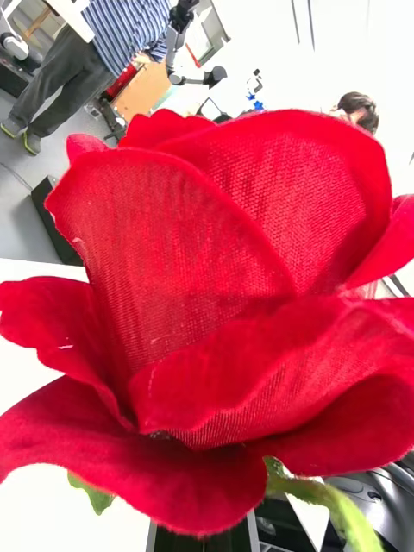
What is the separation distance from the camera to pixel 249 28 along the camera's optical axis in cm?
393.6

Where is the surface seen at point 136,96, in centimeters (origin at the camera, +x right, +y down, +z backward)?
(-91.0, -239.9, -446.9)

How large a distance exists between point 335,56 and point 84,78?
2.875 meters

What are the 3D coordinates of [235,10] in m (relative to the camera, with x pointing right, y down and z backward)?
(0.360, -3.115, -3.918)

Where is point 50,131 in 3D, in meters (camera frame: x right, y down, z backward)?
(-1.167, -1.094, -2.531)

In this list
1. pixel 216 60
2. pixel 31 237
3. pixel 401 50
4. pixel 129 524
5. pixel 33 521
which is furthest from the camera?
pixel 216 60

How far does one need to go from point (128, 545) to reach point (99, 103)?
508.0 cm

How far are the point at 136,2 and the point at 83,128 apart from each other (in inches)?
82.88

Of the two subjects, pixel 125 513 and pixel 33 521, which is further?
pixel 125 513

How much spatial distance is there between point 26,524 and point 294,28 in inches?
185.94

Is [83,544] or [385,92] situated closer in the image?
[83,544]

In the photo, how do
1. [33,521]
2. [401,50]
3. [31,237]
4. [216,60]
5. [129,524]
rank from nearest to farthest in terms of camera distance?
1. [33,521]
2. [129,524]
3. [31,237]
4. [401,50]
5. [216,60]

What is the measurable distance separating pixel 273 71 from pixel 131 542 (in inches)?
178.54

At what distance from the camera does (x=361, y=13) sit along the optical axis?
3459mm

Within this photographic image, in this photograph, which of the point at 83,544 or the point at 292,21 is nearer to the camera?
the point at 83,544

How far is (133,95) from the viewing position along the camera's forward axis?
447.2 centimetres

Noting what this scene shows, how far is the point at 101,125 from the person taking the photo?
4.499m

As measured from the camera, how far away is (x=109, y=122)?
4588mm

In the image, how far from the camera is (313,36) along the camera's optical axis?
3.704m

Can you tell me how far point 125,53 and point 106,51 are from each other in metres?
0.119

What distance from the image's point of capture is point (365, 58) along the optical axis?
3569 mm

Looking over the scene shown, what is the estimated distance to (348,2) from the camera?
3479 mm

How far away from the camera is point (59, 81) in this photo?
227.7 cm
